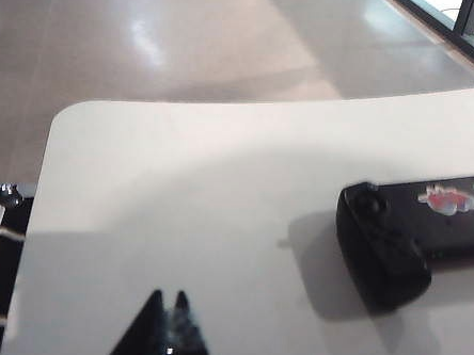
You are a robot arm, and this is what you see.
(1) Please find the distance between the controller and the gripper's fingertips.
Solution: Around 0.347 m, I'd say.
